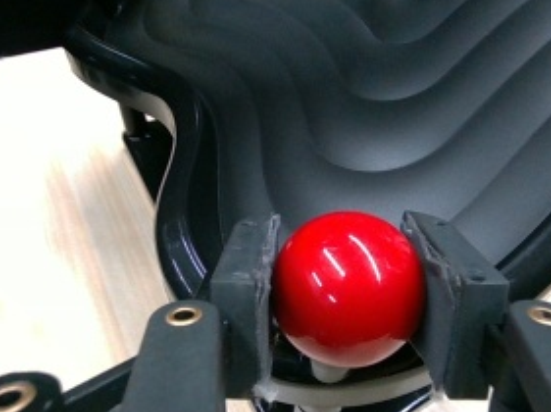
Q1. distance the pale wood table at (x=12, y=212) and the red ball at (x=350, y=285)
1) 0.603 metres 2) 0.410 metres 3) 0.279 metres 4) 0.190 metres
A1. 3) 0.279 metres

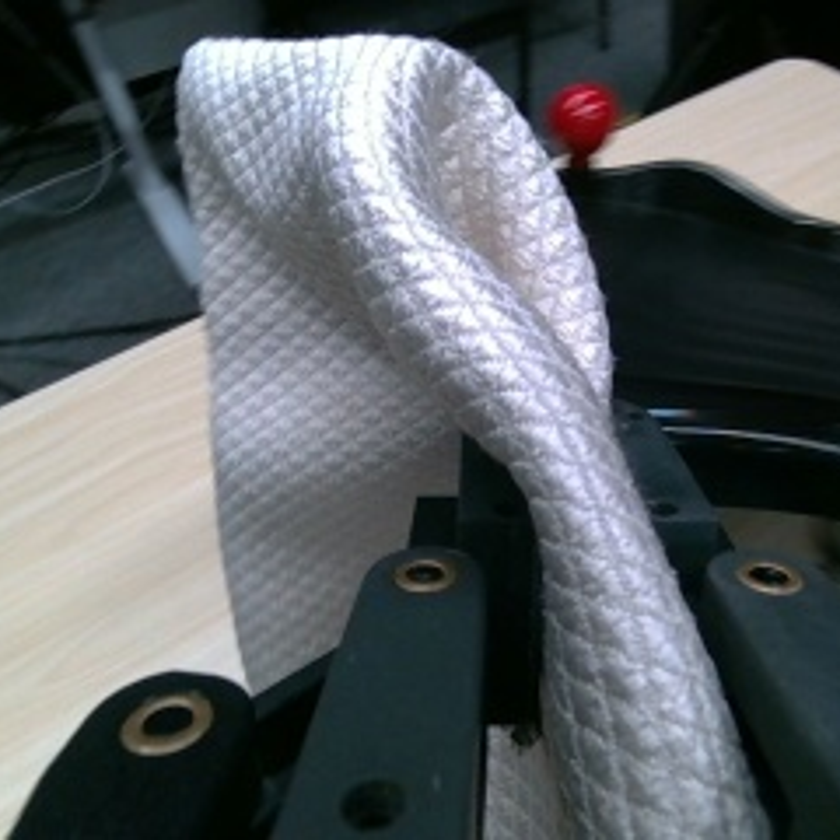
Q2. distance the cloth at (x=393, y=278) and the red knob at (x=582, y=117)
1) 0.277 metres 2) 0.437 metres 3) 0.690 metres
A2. 1) 0.277 metres

